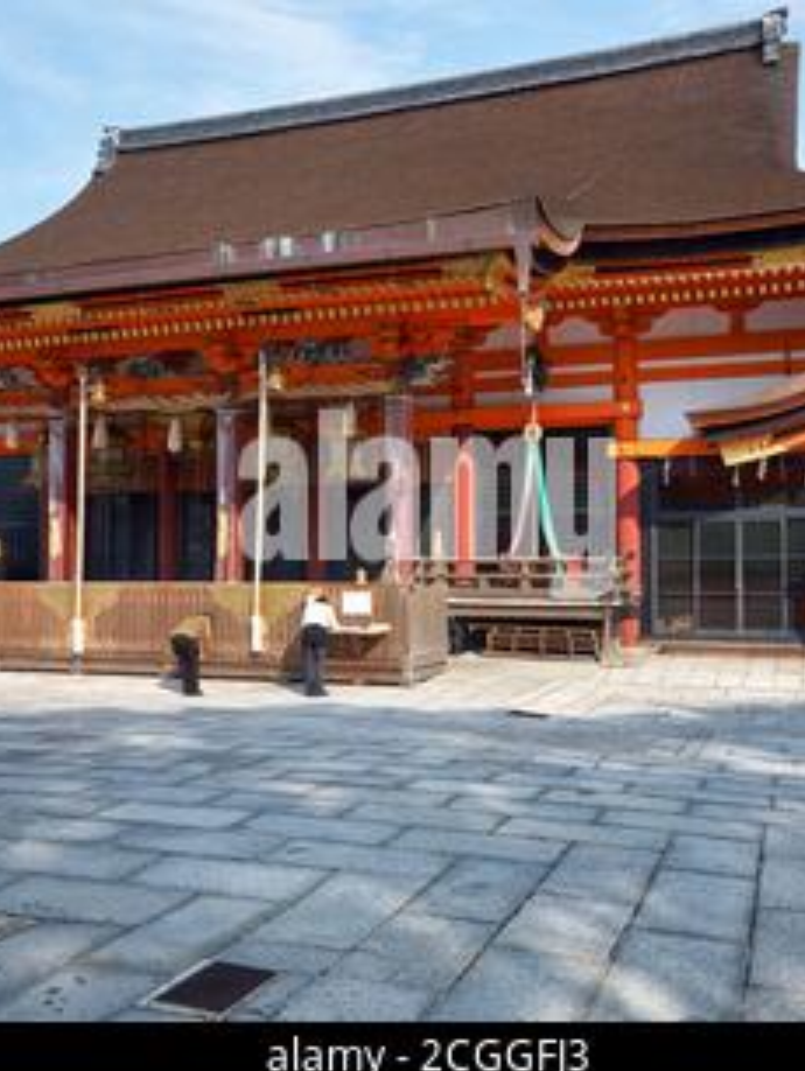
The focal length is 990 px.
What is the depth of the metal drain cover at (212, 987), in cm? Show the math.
Endpoints: (149, 1000), (275, 973)
Actual span ≈ 38.2 cm
Span in the image = √((275 − 149)² + (1000 − 973)²) = 129 px
Depth = focal length × actual span ÷ span in the image = 990 × 38.2 ÷ 129 = 293.2 cm
